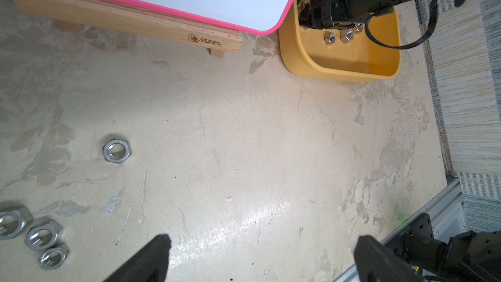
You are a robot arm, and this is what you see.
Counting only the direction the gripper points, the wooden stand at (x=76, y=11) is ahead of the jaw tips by 12.9 cm.
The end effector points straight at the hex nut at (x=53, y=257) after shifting 20.5 cm left and 9.6 cm down.
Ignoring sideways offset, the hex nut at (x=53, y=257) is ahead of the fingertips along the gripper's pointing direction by 5.5 cm.
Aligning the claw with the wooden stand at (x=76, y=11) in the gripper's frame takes 16.1 cm left and 10.1 cm up.
